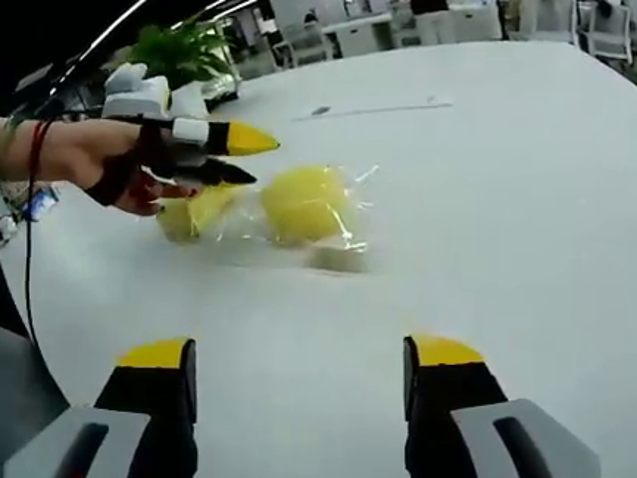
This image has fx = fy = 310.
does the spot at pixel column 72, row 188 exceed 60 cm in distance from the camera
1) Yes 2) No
1
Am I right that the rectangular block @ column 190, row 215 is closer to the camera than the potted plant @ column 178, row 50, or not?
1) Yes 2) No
1
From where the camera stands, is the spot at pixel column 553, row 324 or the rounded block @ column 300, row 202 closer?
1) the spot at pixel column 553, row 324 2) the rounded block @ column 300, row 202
1
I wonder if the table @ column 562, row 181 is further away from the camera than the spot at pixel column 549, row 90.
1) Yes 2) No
2
